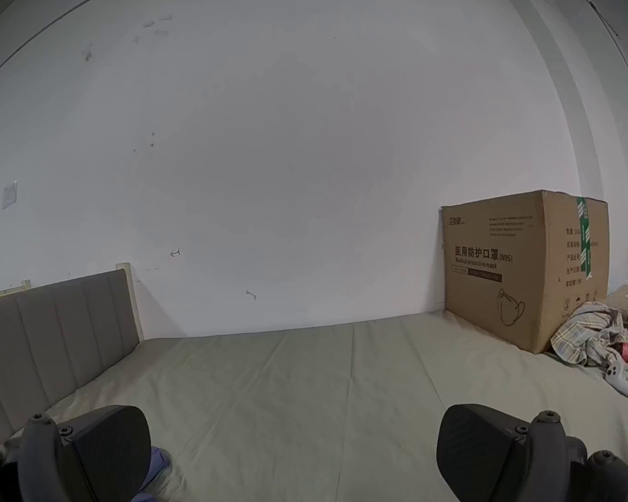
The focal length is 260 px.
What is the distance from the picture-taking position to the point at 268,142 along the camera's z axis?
1095 millimetres

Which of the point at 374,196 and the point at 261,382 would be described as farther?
the point at 374,196

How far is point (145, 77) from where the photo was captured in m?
1.023

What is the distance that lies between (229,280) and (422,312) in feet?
2.991

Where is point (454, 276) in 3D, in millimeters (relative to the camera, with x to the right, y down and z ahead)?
(647, 102, 1109)

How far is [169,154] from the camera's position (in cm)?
105.9

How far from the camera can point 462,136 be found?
1.165 meters

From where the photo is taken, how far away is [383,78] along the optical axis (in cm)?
112.3

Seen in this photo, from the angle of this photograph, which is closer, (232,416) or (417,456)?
(417,456)

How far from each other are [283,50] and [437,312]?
1483mm

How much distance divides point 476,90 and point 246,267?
1.596 metres

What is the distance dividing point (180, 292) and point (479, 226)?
1298 mm

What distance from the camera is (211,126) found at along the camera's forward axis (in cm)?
107.0

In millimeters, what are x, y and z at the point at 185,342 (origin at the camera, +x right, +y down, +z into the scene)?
(-561, 390, 1008)

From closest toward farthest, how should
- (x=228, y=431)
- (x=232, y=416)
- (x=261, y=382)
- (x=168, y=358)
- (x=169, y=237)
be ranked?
(x=228, y=431) → (x=232, y=416) → (x=261, y=382) → (x=168, y=358) → (x=169, y=237)

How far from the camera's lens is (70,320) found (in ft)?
1.965

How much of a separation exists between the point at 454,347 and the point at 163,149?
1.443 m

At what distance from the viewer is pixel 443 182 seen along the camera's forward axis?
1.167m

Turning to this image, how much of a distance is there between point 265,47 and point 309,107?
435mm

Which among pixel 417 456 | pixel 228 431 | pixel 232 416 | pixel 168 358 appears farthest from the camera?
pixel 168 358

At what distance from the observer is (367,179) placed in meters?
1.139

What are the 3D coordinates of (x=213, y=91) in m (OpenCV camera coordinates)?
(-0.458, -0.776, 1.061)

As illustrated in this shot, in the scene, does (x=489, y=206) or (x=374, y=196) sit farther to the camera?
(x=374, y=196)
